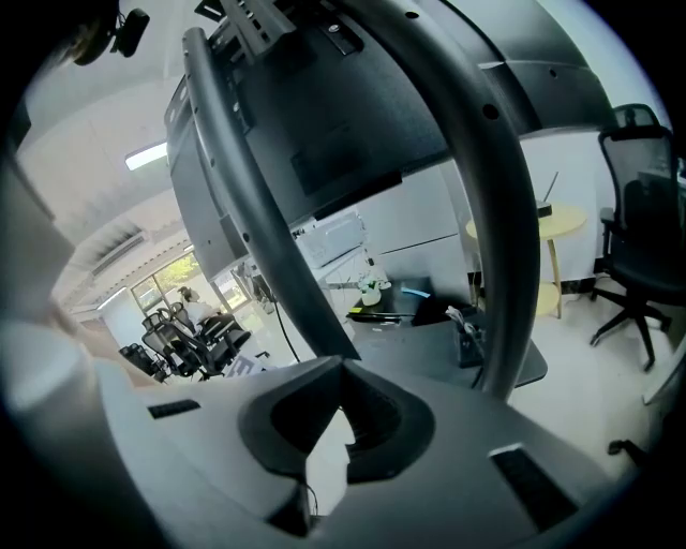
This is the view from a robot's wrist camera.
distance from camera to the spot at (377,252): 1.10 metres.
which nearer the spot at (479,356) vs the spot at (356,174): The spot at (356,174).
camera distance difference the spot at (441,207) vs the spot at (286,171): 0.58 metres.
the spot at (477,267) distance to camera: 1.12 metres.
